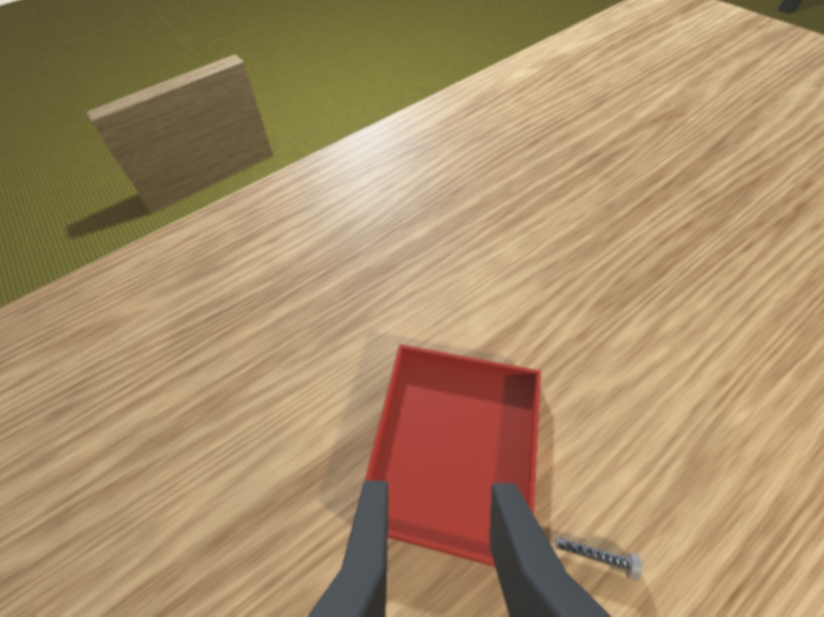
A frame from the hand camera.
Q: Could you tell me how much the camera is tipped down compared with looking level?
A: about 58°
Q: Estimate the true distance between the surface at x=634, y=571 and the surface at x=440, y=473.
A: about 137 mm
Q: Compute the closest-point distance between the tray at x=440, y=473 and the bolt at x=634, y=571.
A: about 17 mm
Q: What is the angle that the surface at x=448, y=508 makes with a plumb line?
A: about 90°
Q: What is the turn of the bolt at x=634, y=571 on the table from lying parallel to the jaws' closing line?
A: about 16°
